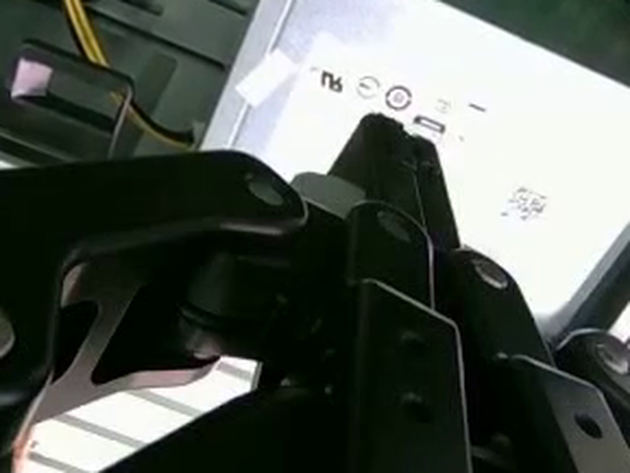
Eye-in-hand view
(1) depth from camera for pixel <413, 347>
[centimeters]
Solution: 9.2 cm from the camera.
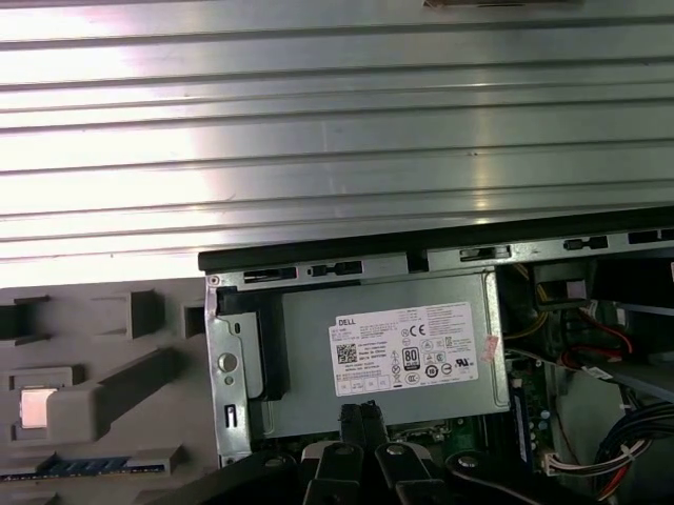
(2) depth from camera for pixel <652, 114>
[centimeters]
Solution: 39.8 cm from the camera.
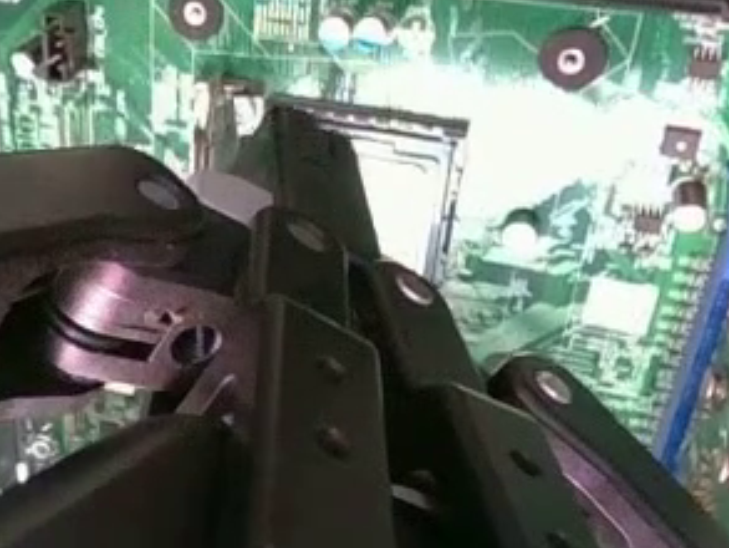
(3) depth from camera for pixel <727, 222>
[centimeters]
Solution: 19.7 cm from the camera.
